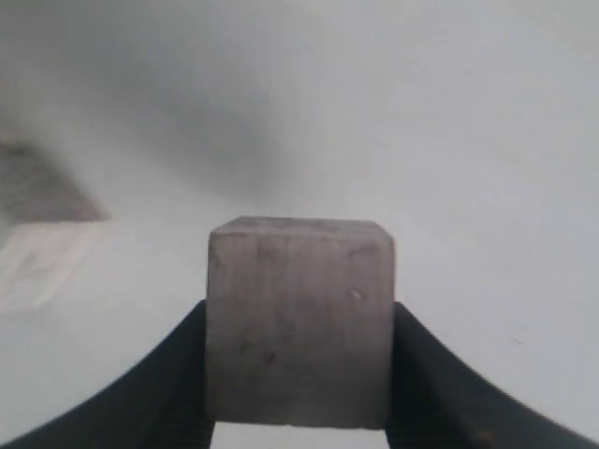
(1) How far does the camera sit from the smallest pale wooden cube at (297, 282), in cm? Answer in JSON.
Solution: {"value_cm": 8.7}
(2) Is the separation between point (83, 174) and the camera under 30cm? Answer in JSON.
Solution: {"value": true}
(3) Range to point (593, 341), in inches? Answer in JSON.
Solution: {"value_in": 6.1}
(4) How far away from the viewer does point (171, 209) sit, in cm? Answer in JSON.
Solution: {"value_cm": 19.0}
